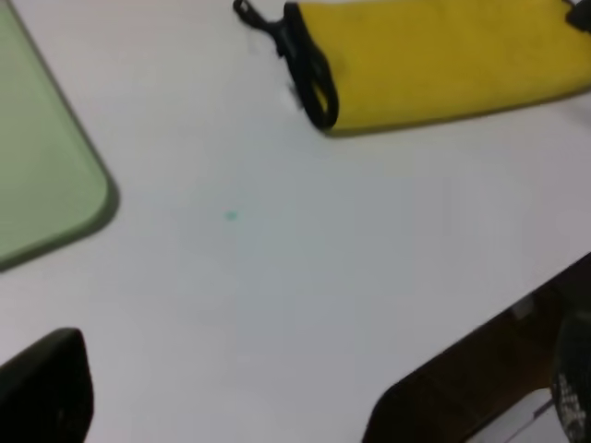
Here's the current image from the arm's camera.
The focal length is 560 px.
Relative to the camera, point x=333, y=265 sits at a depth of 42.0 centimetres.
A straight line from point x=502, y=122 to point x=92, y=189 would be 35.9 centimetres long.
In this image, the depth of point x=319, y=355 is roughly 38.5 centimetres.
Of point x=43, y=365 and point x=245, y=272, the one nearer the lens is point x=43, y=365.
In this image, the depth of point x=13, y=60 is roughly 45.9 centimetres.
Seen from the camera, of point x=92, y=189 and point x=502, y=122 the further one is point x=502, y=122.
